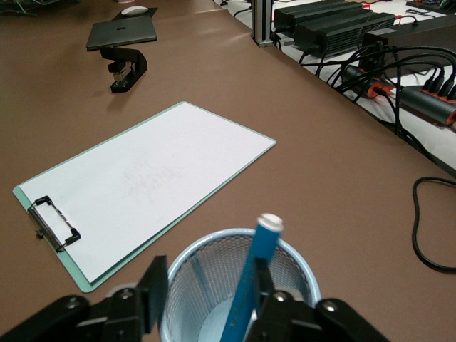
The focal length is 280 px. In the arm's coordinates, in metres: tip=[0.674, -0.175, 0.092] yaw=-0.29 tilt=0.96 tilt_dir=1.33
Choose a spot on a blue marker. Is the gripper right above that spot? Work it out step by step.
Blue marker: at (269, 227)
Spot straight below the gripper: (222, 319)
Gap right in the image: about 0.034 m
Gap up in the image: about 0.010 m
Image right, in the arm's axes = (cos(yaw), sin(yaw)) = (cos(-0.29), sin(-0.29)) = (0.958, -0.286)
Image up, in the arm's axes = (-sin(yaw), cos(yaw)) = (0.286, 0.958)
Move = gap right * image right + gap up * image up = 0.034 * (0.958, -0.286) + 0.010 * (0.286, 0.958) = (0.035, 0.000) m
Target = tip + move = (0.674, -0.175) + (0.035, 0.000) = (0.709, -0.175) m
Distance to move = sqrt(0.035^2 + 0.000^2) = 0.035 m
Lined up (within 0.02 m)? 0.035 >= 0.02, so no
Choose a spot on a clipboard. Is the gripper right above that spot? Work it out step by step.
Clipboard: at (174, 158)
Spot straight below the gripper: (222, 319)
Gap right in the image: about -0.073 m
Gap up in the image: about 0.230 m
Image right, in the arm's axes = (cos(yaw), sin(yaw)) = (cos(-0.29), sin(-0.29)) = (0.958, -0.286)
Image up, in the arm's axes = (-sin(yaw), cos(yaw)) = (0.286, 0.958)
Move = gap right * image right + gap up * image up = -0.073 * (0.958, -0.286) + 0.230 * (0.286, 0.958) = (-0.004, 0.241) m
Target = tip + move = (0.674, -0.175) + (-0.004, 0.241) = (0.670, 0.066) m
Distance to move = sqrt((-0.004)^2 + 0.241^2) = 0.241 m
Lined up (within 0.02 m)? 0.241 >= 0.02, so no
